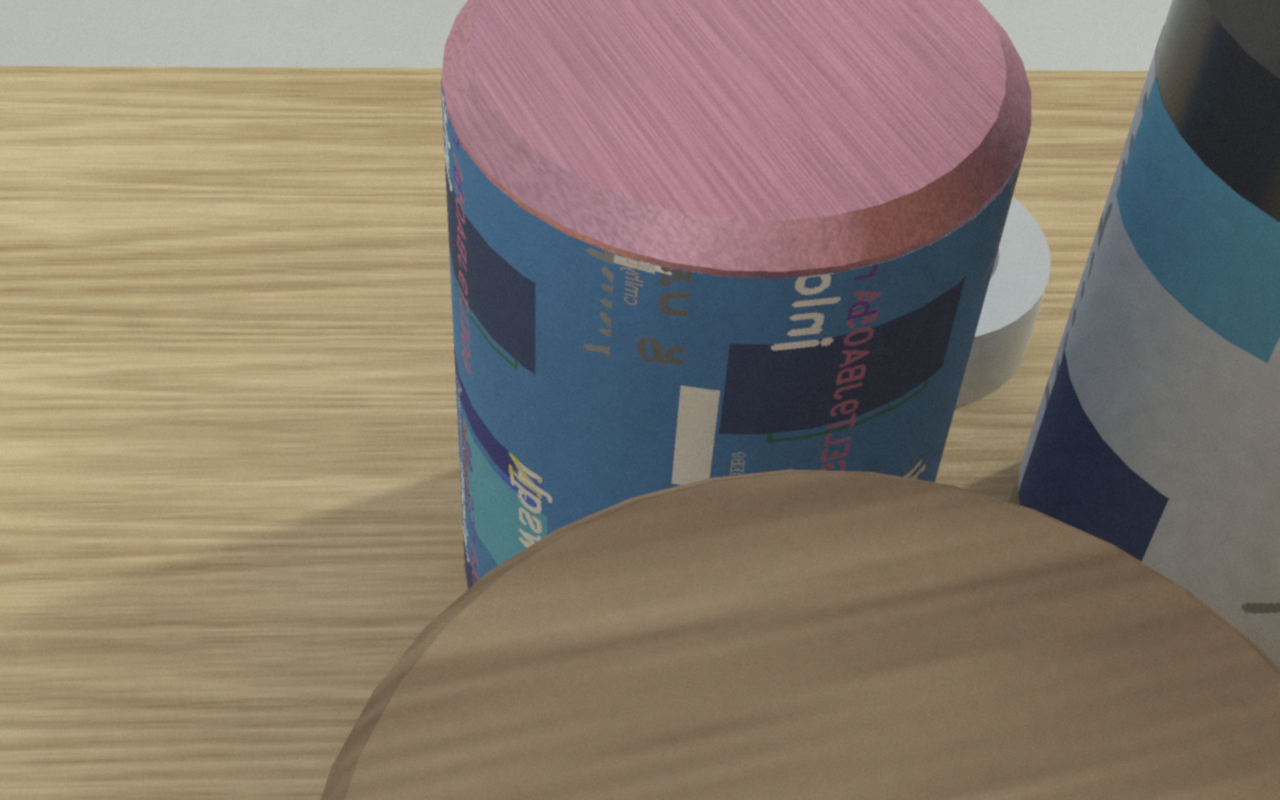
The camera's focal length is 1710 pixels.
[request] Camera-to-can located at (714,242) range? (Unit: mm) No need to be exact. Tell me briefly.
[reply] Roughly 190 mm from the viewpoint.
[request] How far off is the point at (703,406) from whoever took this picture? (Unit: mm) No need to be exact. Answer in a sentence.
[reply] The depth is 207 mm.
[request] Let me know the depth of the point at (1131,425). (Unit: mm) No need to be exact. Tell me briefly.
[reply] Looks like 245 mm.
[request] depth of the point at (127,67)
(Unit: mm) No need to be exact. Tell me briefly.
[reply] 381 mm from the camera.
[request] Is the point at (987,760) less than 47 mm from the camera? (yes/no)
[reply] No
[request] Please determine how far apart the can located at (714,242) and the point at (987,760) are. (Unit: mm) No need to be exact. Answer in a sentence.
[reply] They're about 91 mm apart.
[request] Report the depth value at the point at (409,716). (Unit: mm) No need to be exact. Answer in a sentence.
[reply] It's 111 mm away.
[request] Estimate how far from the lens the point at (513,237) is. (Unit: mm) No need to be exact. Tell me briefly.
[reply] About 202 mm from the camera.
